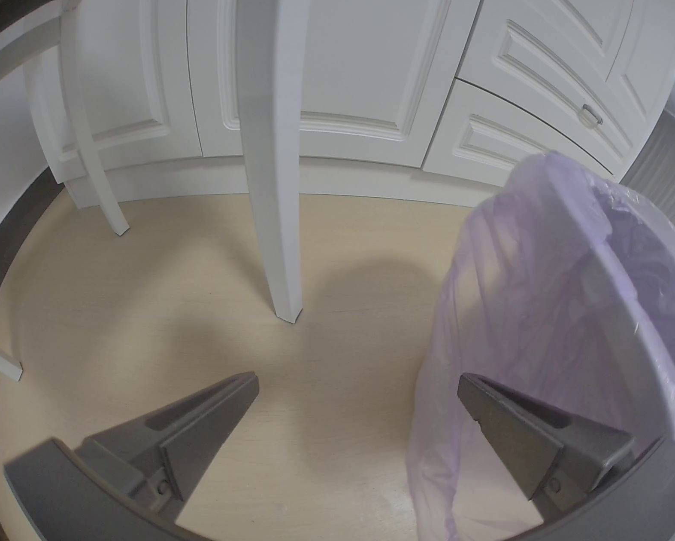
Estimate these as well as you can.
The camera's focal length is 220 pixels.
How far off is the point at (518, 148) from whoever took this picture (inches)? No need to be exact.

14

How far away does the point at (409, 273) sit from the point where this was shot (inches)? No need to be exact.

13

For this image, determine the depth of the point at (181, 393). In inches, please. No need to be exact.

8

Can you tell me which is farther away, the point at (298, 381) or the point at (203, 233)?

point at (203, 233)

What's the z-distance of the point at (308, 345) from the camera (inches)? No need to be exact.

10

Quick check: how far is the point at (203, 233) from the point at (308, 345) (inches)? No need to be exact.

10

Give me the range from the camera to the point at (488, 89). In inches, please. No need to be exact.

10

